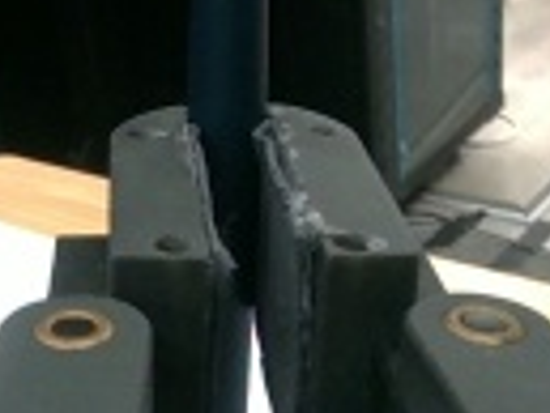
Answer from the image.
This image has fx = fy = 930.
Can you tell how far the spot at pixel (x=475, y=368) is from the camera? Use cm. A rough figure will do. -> 7 centimeters or so.
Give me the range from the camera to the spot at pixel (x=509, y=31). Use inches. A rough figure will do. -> Estimated at 112 inches.
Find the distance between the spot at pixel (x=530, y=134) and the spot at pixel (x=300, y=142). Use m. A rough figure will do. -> Around 2.16 meters.
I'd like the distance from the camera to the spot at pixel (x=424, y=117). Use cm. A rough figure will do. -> Roughly 191 centimeters from the viewpoint.
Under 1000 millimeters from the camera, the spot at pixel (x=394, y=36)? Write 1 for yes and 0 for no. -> 0
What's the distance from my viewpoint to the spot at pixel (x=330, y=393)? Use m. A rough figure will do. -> Its depth is about 0.08 meters.
